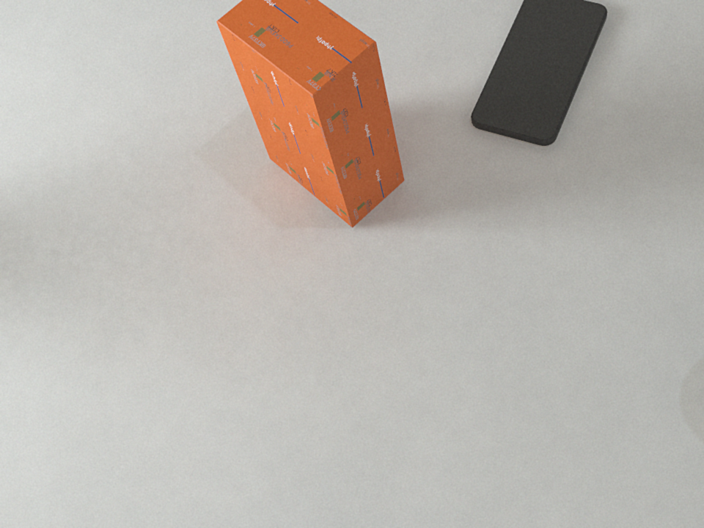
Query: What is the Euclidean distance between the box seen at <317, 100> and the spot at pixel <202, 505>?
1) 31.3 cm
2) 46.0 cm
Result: 1)
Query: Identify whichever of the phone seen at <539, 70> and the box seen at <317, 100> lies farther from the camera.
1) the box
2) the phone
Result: 2)
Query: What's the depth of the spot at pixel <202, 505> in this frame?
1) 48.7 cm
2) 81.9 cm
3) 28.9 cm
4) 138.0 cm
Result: 2)
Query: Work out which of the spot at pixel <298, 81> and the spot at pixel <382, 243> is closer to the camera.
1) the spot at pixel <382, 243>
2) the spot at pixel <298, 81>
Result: 2)
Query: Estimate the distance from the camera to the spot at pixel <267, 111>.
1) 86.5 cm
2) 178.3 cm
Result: 1)
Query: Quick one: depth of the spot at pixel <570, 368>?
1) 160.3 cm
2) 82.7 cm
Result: 2)
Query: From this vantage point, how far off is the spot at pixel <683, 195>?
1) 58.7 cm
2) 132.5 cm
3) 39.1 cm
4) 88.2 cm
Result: 4)
